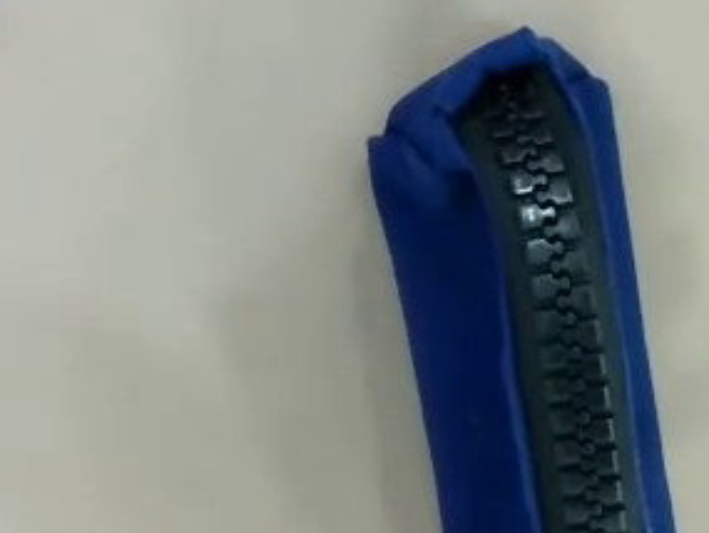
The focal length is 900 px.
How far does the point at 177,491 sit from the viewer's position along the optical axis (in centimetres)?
32.0

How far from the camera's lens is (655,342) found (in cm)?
29.2

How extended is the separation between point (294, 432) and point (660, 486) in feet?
0.417

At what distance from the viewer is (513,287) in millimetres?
200

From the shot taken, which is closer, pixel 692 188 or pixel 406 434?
pixel 692 188

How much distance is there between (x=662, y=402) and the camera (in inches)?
11.65

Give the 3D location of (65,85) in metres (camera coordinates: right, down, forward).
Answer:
(-0.099, -0.062, 0.294)

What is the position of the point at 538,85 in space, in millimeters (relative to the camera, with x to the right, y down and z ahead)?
(43, -43, 208)

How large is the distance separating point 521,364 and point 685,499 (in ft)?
0.467

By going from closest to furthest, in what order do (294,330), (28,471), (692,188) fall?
(692,188)
(294,330)
(28,471)

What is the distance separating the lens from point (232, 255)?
0.984 ft

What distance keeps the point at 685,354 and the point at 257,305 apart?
0.146m

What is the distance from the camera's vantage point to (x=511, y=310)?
20.2 cm

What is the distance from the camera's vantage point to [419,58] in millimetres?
282

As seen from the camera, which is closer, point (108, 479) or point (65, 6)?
point (65, 6)

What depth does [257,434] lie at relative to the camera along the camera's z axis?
0.312 meters

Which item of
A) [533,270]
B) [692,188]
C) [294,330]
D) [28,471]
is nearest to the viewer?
[533,270]

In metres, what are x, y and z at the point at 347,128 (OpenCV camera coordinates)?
(-0.003, -0.044, 0.289)

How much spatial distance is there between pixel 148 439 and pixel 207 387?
0.032 m

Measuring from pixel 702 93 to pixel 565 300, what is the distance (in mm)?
121

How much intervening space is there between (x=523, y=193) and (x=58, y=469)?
0.705ft

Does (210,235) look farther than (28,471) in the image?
No

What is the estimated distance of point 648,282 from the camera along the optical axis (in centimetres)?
28.8
